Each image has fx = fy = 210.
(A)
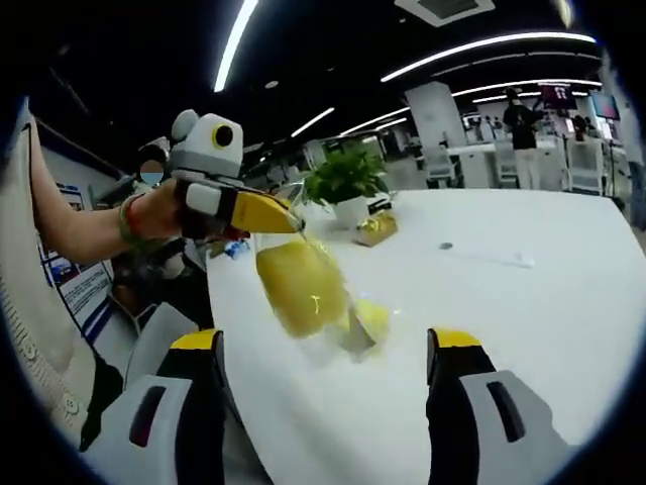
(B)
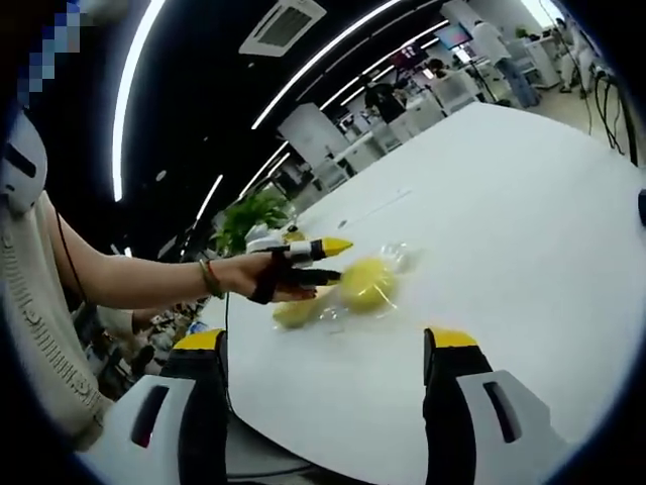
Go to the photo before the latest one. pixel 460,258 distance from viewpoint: 43.7cm
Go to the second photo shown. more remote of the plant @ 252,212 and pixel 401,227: The plant @ 252,212
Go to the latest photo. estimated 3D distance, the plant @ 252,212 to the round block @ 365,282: 73.5cm
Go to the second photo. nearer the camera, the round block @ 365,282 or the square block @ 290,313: The round block
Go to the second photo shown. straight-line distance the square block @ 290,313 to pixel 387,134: 300.0cm
